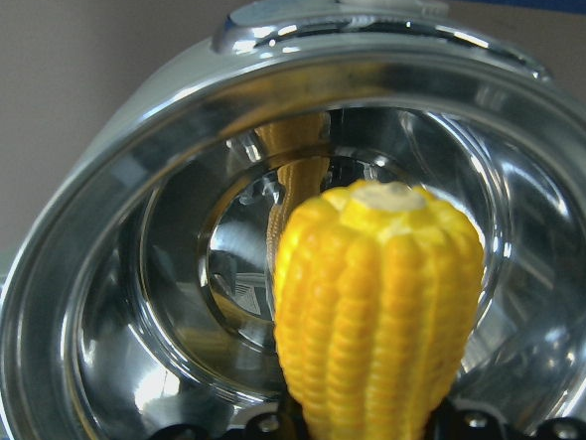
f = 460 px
### Fingertips to the corn near (378, 274): how far?
(A) 7.5 centimetres
(B) 14.0 centimetres
A

